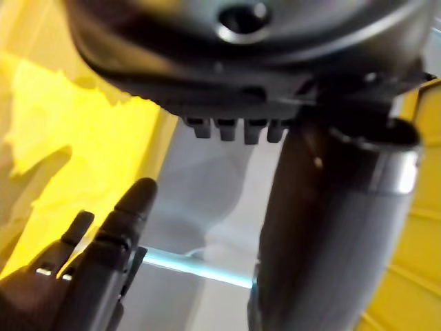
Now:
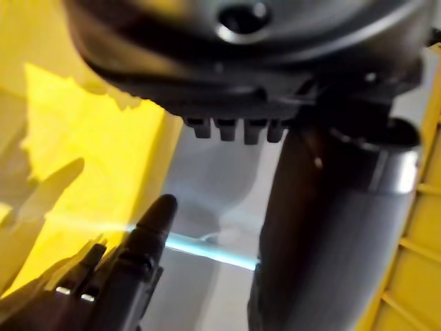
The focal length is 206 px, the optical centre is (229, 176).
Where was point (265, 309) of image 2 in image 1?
on the gripper
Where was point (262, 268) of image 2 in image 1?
on the gripper
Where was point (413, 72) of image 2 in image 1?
on the gripper
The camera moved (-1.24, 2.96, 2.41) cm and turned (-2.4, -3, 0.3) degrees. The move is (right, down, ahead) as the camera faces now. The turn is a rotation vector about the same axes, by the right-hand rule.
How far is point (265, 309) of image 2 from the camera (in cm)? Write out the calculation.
Match in image 1: it moves with the camera, so can't triangulate
Depth: about 7.4 cm
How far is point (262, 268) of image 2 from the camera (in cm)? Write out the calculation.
Match in image 1: it moves with the camera, so can't triangulate
Depth: about 7.4 cm
